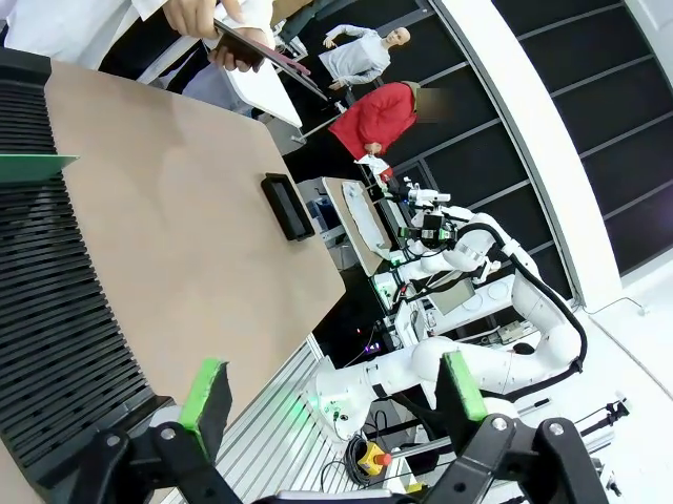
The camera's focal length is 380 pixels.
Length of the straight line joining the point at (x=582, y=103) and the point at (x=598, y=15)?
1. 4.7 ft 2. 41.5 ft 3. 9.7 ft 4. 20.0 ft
1.

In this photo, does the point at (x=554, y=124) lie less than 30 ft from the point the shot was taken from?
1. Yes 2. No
1.

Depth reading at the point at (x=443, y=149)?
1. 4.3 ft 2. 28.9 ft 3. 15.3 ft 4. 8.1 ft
3.

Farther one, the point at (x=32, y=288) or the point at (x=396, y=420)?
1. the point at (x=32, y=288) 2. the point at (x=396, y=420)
2.

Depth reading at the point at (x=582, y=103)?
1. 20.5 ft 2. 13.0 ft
2.

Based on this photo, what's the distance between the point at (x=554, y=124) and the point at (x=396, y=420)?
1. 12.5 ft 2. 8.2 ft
1.

